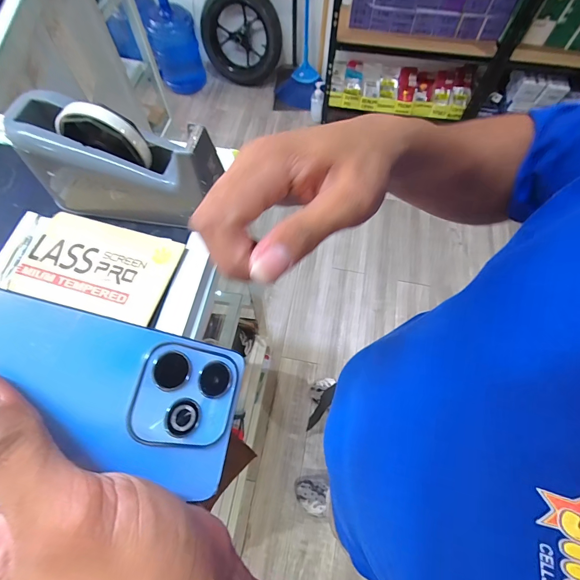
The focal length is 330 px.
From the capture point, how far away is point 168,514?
0.397 ft

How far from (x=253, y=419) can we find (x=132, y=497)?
1209 millimetres

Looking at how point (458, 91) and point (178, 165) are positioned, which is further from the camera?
point (458, 91)

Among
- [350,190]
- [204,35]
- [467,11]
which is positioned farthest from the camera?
[204,35]

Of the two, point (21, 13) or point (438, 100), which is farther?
point (438, 100)

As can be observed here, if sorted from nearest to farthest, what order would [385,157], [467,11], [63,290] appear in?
[385,157]
[63,290]
[467,11]

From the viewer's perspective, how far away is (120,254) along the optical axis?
0.350 metres

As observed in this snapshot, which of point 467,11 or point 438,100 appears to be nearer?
point 467,11

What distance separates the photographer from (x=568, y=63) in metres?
1.504

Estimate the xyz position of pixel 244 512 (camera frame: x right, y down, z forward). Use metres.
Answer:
(-0.152, 0.753, 1.140)

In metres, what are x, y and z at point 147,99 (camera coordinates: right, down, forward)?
(-0.580, -0.773, 1.340)

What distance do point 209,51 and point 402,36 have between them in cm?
94.1

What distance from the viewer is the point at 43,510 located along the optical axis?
4.05 inches

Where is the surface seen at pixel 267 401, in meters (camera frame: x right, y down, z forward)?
(-0.085, 0.427, 1.286)

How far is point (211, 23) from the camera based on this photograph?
1.571m

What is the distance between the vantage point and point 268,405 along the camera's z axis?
128.1 centimetres

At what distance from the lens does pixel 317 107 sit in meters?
1.724

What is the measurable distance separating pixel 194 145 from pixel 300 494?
1201 mm

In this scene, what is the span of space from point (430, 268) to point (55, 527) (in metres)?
1.575

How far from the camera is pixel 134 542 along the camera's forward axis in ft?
0.357

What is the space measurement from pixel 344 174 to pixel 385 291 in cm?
138.7

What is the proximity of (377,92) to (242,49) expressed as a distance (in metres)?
0.739

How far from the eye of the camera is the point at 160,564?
4.38 inches
